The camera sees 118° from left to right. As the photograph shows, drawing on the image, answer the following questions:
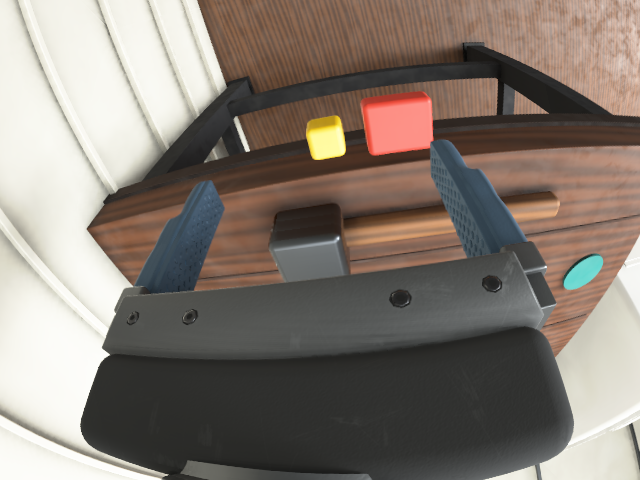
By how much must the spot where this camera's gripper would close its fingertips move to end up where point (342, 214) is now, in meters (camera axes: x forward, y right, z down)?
(0.195, 0.026, 0.004)

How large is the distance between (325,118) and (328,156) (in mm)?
35

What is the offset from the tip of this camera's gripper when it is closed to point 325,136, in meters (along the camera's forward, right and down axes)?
(0.094, 0.005, -0.053)

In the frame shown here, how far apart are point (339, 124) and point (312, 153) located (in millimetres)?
34

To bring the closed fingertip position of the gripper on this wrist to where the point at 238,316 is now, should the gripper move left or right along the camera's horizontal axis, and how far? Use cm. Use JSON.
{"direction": "left", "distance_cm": 1.8}

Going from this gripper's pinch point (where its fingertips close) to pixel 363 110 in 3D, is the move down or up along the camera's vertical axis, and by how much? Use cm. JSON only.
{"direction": "up", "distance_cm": 7.5}

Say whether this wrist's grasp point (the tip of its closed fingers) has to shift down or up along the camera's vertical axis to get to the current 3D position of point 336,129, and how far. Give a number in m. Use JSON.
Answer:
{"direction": "up", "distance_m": 0.058}

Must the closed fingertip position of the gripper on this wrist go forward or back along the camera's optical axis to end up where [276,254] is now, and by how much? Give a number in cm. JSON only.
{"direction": "forward", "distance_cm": 15.5}

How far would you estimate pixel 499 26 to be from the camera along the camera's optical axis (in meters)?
0.746

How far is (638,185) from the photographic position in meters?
0.281

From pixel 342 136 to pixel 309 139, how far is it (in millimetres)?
28

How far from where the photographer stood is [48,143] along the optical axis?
300 mm

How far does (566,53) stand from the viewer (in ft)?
2.466

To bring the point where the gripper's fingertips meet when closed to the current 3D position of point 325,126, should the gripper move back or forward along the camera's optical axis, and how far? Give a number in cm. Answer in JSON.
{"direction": "forward", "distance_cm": 9.2}

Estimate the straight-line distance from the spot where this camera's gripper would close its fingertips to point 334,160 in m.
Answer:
0.187

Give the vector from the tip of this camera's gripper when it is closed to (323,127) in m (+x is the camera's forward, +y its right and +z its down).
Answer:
(0.092, 0.003, -0.060)

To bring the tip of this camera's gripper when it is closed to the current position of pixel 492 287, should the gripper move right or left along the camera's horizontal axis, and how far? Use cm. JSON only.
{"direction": "right", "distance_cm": 3.7}

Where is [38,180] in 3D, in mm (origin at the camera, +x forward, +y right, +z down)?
(285, -373, -79)

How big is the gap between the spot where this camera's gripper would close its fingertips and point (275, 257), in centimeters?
17.3

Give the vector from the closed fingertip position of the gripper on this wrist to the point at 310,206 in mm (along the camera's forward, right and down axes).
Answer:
(183, -10, -4)
